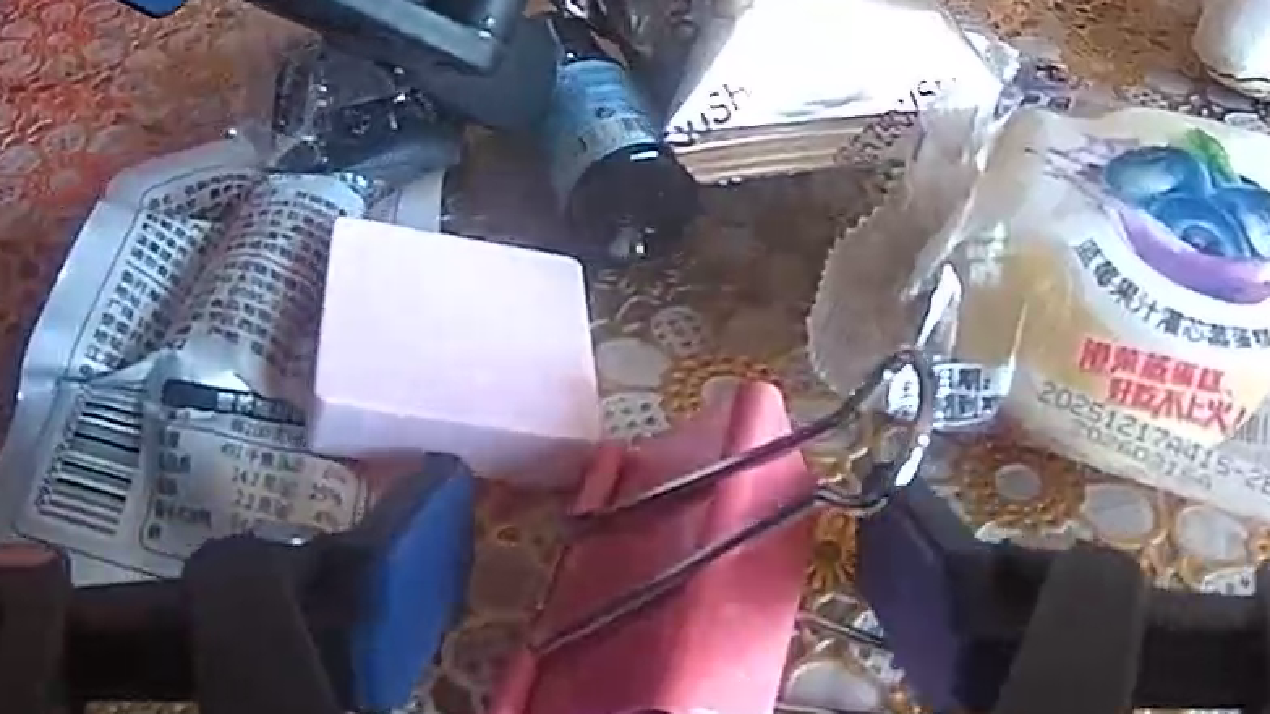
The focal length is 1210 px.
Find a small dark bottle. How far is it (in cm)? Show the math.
Position in the image: (622, 191)
Edges: (548, 169), (651, 108)
Apparent size = √((651 − 548)² + (169 − 108)²) = 120 px
Actual size ≈ 2.1 cm
Distance from the camera = focal length × actual size / apparent size = 1210 × 2.1 / 120 = 21.2 cm
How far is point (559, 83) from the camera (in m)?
0.213
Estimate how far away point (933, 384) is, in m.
0.160
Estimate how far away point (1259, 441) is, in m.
0.142
